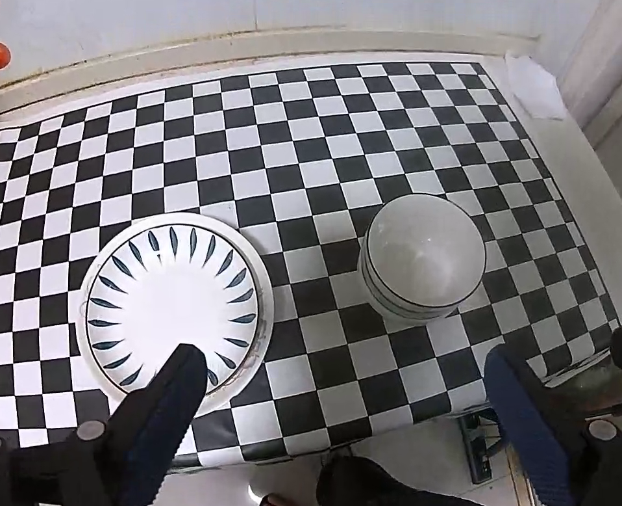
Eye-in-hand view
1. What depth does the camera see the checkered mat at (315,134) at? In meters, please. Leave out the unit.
0.511
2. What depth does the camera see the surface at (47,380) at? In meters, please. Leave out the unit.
0.353
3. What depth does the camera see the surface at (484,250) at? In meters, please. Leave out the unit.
0.337
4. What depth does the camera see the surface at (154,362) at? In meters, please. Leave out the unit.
0.351
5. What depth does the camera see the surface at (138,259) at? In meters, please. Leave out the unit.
0.388
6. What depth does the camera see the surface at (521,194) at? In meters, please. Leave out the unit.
0.491
